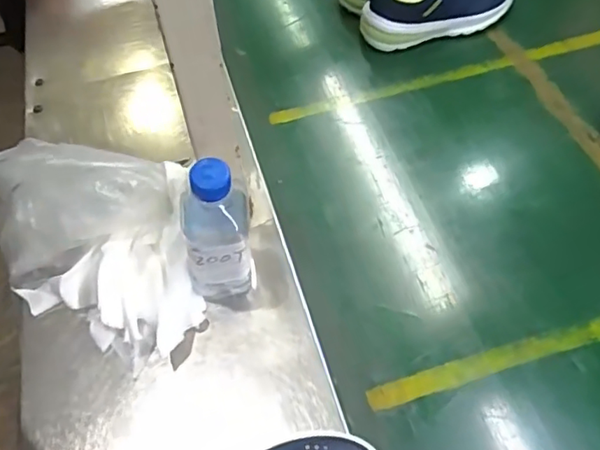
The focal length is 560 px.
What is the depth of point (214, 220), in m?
0.468
